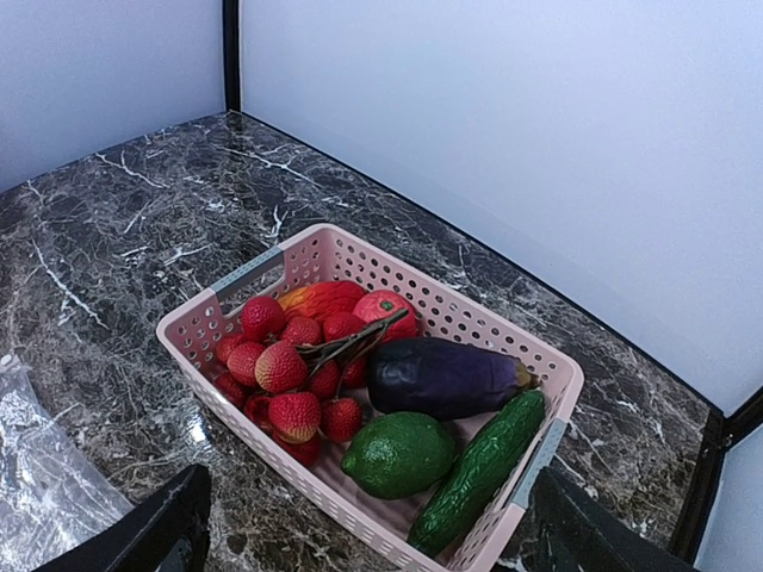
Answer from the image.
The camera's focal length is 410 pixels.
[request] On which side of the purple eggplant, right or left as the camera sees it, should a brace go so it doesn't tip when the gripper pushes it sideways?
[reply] right
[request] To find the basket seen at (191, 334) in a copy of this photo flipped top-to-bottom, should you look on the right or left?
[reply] left
